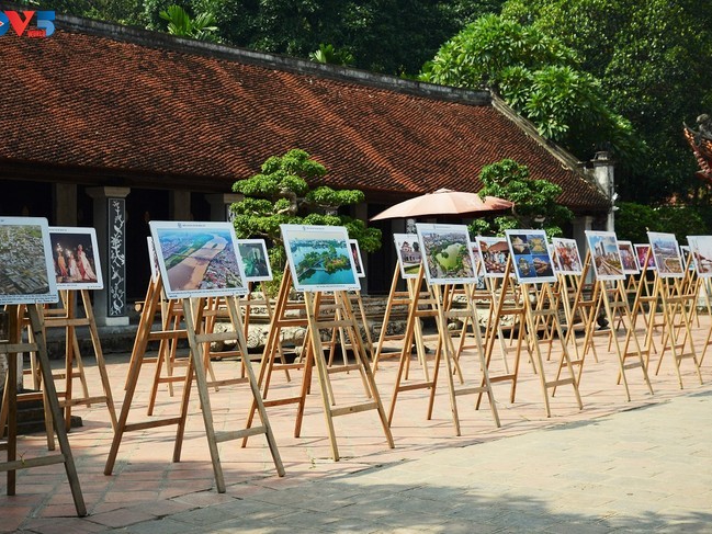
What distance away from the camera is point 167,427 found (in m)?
8.37

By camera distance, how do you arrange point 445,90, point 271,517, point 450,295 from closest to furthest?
point 271,517 < point 450,295 < point 445,90

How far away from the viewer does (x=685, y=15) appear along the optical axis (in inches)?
1251

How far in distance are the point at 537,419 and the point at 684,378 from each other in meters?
3.55

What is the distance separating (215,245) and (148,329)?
71 centimetres

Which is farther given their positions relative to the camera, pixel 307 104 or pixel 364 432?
pixel 307 104

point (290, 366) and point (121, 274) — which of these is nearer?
point (290, 366)

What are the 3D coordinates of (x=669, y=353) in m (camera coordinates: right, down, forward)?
(4.25, 1.18, 14.05)

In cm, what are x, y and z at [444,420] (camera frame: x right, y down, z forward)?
(73, 126, 846)

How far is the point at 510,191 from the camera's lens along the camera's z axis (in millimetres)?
19665

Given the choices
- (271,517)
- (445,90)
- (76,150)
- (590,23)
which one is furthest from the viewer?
(590,23)

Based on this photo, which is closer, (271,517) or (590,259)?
(271,517)

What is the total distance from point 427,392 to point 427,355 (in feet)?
12.6

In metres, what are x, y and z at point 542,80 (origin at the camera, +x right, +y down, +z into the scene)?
(5.14, -5.14, 28.51)

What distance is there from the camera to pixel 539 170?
25.1 m

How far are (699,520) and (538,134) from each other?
22.4m

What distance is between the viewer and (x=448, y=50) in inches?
1217

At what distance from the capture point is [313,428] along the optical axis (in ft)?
26.7

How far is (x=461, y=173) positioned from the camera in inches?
876

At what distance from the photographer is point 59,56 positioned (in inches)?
695

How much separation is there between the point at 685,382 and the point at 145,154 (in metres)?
9.25

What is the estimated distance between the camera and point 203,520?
5.22m

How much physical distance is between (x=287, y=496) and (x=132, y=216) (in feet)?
43.9
